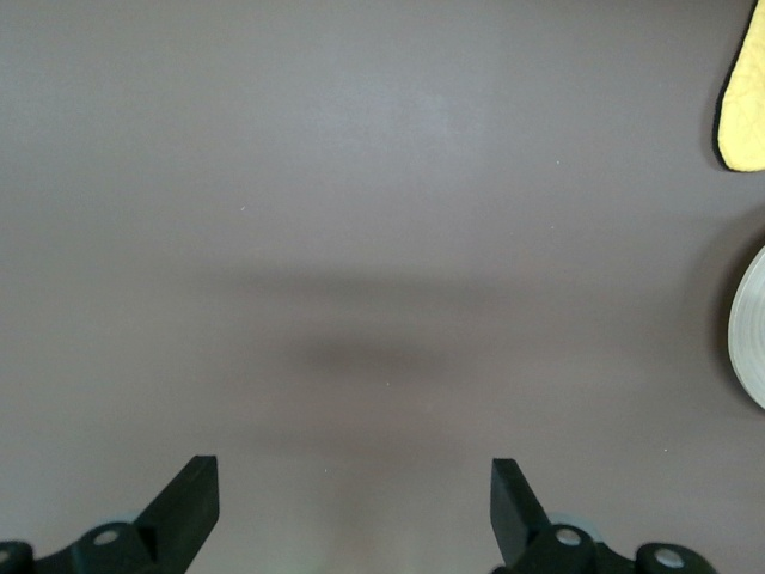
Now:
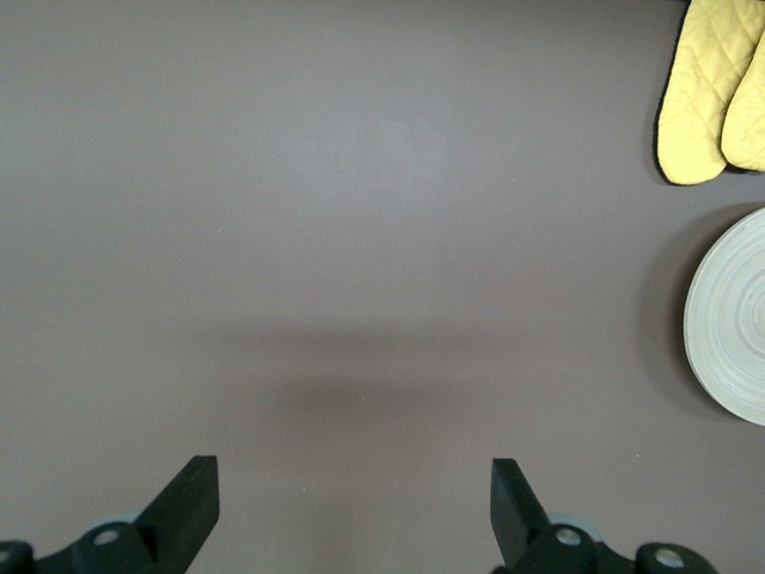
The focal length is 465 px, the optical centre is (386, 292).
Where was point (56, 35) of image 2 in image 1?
out of view
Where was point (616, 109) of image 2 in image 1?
[675, 85]
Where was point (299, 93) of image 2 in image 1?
[330, 61]
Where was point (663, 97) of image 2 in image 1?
[731, 72]
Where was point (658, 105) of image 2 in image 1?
[723, 82]
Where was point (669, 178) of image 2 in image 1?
[728, 164]
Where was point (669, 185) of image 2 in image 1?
[728, 171]
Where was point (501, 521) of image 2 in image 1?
on the gripper
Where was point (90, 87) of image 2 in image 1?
[107, 50]
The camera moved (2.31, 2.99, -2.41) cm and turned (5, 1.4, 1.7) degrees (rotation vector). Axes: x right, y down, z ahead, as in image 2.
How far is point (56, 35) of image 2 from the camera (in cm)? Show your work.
In image 1: out of view, so can't triangulate
Estimated depth ~ 53.7 cm
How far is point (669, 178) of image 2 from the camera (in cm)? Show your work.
In image 1: (728, 164)
Lens distortion: small
Corrected for the turn = (728, 164) rotated by (-5, -1.4, -1.7) degrees = (701, 199)
Parallax in x = 701 - 669 = 32 px
Pixels from centre = 701 - 386 = 315 px
Depth = (focal length * move right - pixels from centre * move ahead) / parallax = (465 * 2.31 - 315 * (-2.41)) / 32 = (1074.15 - (-759.15)) / 32 = 1833.3 / 32 = 57.3 cm
